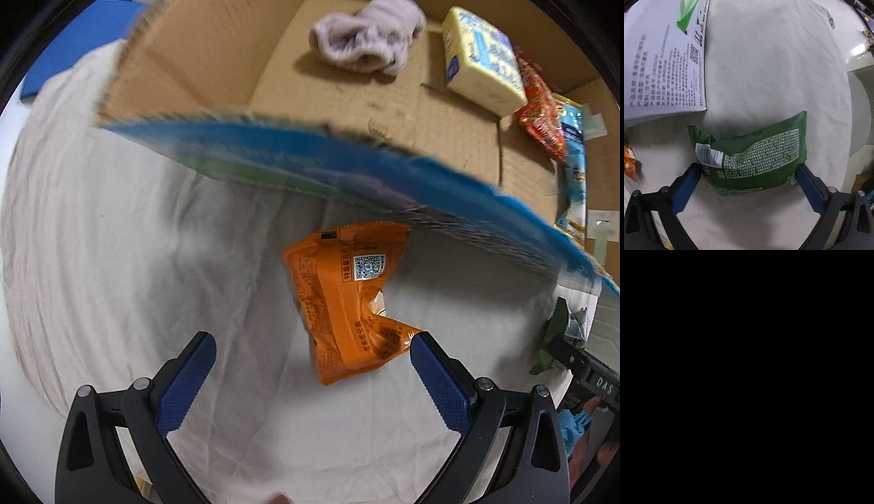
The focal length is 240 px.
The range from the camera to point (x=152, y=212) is 6 inches.
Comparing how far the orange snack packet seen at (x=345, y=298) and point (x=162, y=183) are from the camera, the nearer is the orange snack packet seen at (x=345, y=298).
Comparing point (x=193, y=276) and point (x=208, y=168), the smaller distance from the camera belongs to point (x=208, y=168).
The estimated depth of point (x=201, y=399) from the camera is 6 inches.
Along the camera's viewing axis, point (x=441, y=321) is 5 inches out.
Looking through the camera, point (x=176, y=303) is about 6 inches away.
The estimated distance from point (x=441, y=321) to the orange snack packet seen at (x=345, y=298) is 3 inches.
